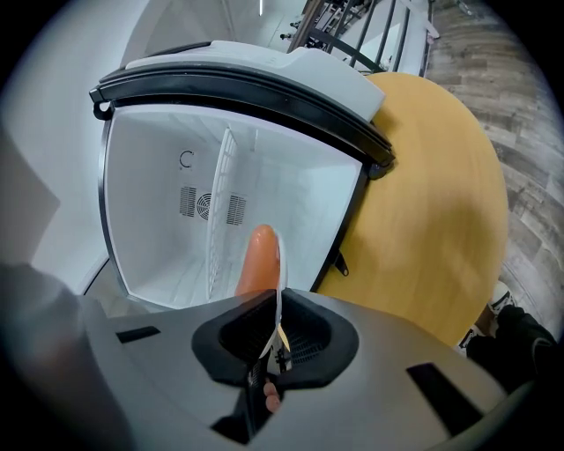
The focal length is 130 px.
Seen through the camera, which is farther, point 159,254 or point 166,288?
point 159,254

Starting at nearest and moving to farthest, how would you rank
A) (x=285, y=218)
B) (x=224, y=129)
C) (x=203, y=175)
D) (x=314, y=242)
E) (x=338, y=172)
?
(x=224, y=129) → (x=338, y=172) → (x=314, y=242) → (x=203, y=175) → (x=285, y=218)

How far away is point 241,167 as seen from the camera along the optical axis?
0.34 meters

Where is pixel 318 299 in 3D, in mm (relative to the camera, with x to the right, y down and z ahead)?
(26, 54, 84)

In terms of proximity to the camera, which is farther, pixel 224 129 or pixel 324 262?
pixel 324 262

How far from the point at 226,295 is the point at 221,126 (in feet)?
1.17

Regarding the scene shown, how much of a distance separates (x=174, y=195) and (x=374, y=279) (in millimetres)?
511

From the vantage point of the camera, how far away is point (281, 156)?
0.29 metres

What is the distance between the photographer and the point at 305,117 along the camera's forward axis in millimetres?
129

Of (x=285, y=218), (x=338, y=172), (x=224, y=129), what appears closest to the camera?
(x=224, y=129)

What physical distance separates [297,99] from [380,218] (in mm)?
209

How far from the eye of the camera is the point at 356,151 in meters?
0.17

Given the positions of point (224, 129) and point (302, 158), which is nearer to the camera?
point (224, 129)

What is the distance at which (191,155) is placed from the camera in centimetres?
29.6

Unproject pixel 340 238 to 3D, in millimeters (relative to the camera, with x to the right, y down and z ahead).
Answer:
(111, 29, 236)

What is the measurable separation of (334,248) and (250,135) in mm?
245

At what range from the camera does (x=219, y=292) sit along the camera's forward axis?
0.30m

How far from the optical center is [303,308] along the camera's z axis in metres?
0.08

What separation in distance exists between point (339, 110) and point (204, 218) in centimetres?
39.8

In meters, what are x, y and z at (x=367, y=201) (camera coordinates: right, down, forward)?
(0.161, -0.040, 0.220)

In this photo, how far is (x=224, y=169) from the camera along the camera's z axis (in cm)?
21.4

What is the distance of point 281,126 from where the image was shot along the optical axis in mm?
150

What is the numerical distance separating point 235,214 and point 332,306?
1.197ft
